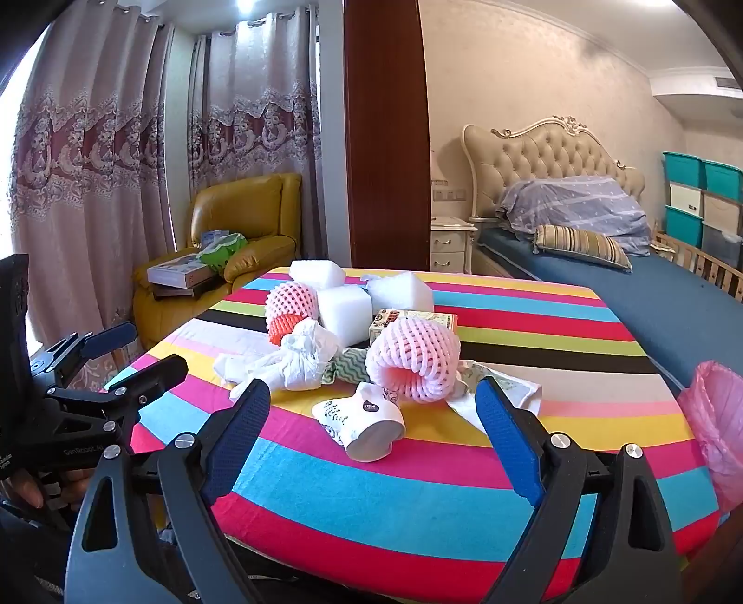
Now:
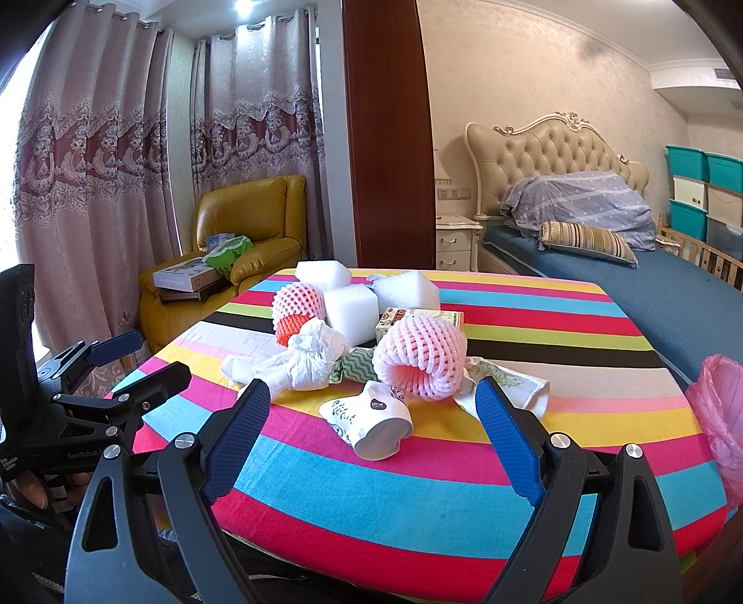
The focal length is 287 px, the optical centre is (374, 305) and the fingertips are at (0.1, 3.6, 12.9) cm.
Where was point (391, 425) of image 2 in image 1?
[384, 427]
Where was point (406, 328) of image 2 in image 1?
[400, 330]
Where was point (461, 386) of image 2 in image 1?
[454, 389]
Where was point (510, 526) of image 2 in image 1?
[501, 529]
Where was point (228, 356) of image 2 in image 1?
[221, 355]
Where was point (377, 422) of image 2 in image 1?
[369, 424]
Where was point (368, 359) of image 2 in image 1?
[360, 361]
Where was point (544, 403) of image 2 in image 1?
[537, 407]
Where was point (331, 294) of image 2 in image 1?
[324, 294]
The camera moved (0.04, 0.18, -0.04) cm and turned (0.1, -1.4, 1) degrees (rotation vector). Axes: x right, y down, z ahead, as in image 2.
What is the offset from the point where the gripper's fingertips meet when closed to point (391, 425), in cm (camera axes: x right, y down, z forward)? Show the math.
In image 1: (384, 427)
Lens distortion: small
With the camera's turn undone = (384, 427) rotated by (-0.1, 1.4, -1) degrees = (393, 427)
Disparity in x = 393 - 391 = 2 px, too small to triangulate
Depth by eye: about 20.9 cm
Right of the camera: about 1.3 cm
Down from the camera: about 9.3 cm
Offset = (right, down, depth) - fingertips = (1.3, 9.3, 20.9) - (0.1, 3.6, 12.9) = (1.2, 5.7, 8.0) cm
Between the fingers? no
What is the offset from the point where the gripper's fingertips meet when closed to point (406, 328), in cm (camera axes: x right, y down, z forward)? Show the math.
In image 1: (400, 330)
Lens distortion: small
With the camera's turn undone = (400, 330) rotated by (-0.1, 1.4, -1) degrees = (408, 330)
Disparity in x = 408 - 406 = 2 px, too small to triangulate
Depth by eye: about 26.1 cm
Right of the camera = (x - centre x) * depth / focal length = (406 - 374) * 26.1 / 287 = 2.9 cm
Down from the camera = (y - centre y) * depth / focal length = (328 - 305) * 26.1 / 287 = 2.1 cm
Offset = (right, down, depth) - fingertips = (2.9, 2.1, 26.1) - (0.1, 3.6, 12.9) = (2.8, -1.5, 13.2) cm
Between the fingers? no
